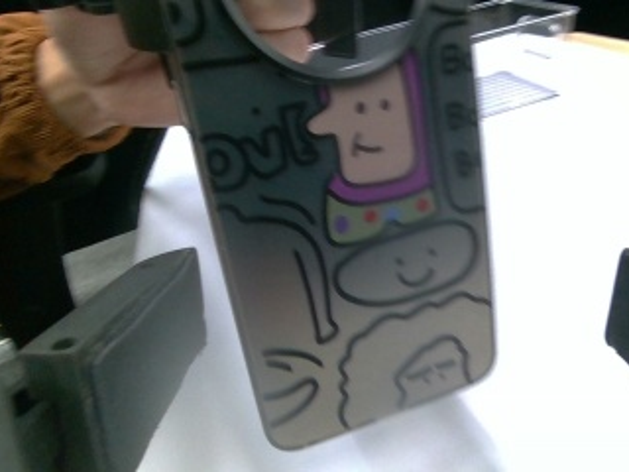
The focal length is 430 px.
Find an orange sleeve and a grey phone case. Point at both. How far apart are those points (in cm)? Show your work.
Orange sleeve: at (14, 122), depth ≈ 23.7 cm
Grey phone case: at (339, 152), depth ≈ 9.4 cm
Gap across the image ≈ 19.6 cm
Depth gap = 23.7 − 9.4 = 14.3 cm
Distance = √(gap across the image² + depth gap²) = √(19.6² + 14.3²) = 24.3 cm
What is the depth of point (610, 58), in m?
0.447
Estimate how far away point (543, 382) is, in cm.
17.0
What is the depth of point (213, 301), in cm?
24.2
